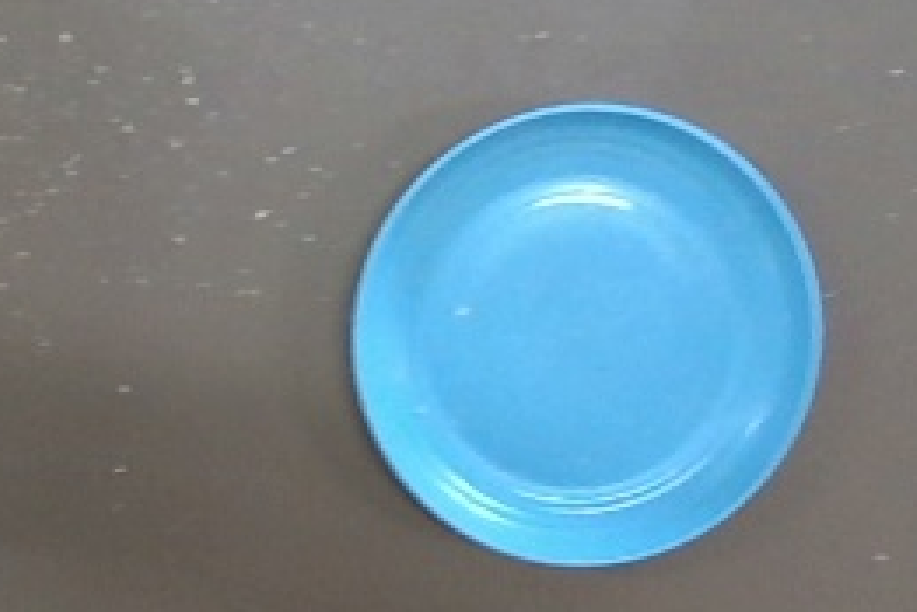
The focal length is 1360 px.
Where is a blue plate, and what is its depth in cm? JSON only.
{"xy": [589, 326], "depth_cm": 58.9}
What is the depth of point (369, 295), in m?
0.568
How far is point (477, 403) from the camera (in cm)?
59.1
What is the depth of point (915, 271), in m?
0.600
